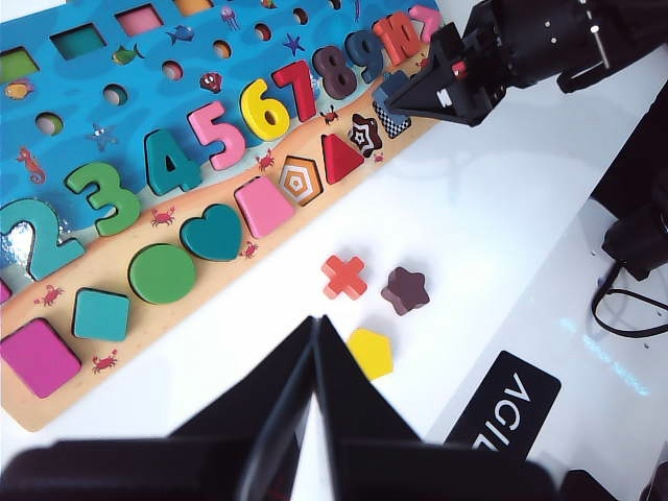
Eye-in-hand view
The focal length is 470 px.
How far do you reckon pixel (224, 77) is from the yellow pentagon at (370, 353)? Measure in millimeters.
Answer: Straight line: 194 mm.
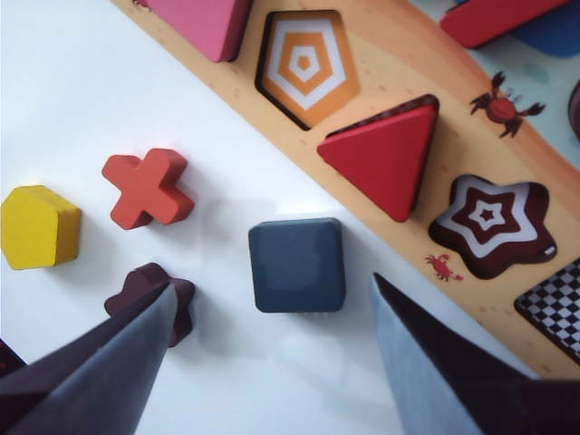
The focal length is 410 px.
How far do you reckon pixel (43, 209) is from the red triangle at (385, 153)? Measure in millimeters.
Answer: Straight line: 139 mm.
